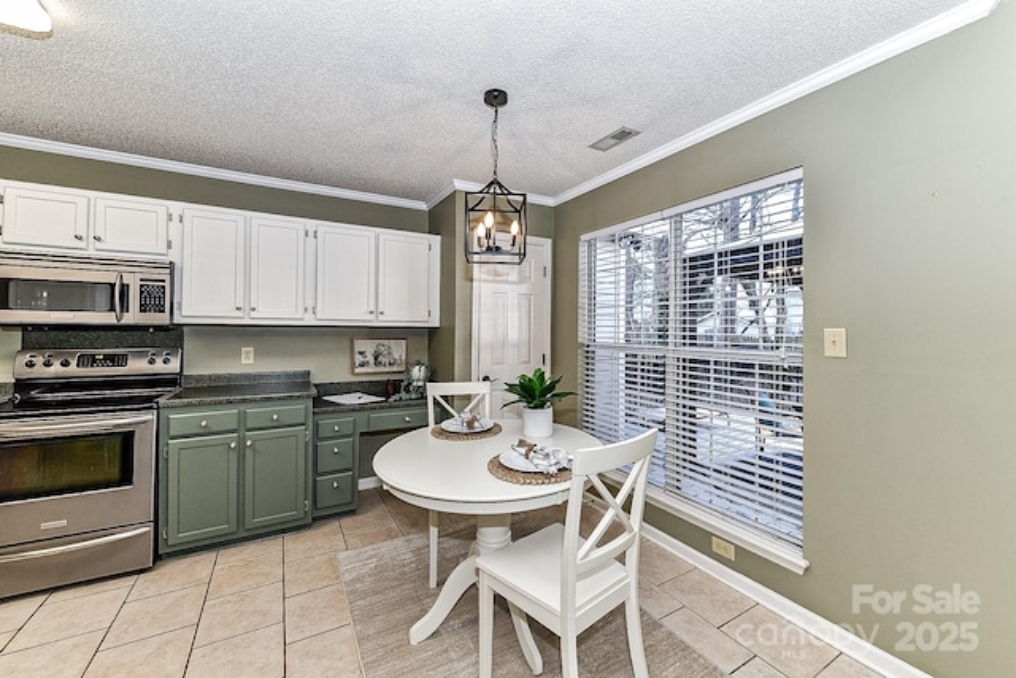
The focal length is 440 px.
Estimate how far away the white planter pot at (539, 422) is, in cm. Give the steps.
Edge pixels: (537, 408), (537, 440)
True size ≈ 16.3 cm
Size in pixels = 440 − 408 = 32 px
Depth = focal length × true size ÷ size in pixels = 440 × 16.3 ÷ 32 = 224.1 cm
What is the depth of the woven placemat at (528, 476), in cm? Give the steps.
Edge pixels: (487, 465), (569, 480)
True size ≈ 33.0 cm
Size in pixels = √((569 − 487)² + (480 − 465)²) = 83 px
Depth = focal length × true size ÷ size in pixels = 440 × 33.0 ÷ 83 = 174.9 cm
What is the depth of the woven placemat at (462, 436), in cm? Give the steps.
Edge pixels: (431, 434), (501, 430)
True size ≈ 38.3 cm
Size in pixels = √((501 − 431)² + (434 − 430)²) = 70 px
Depth = focal length × true size ÷ size in pixels = 440 × 38.3 ÷ 70 = 240.7 cm
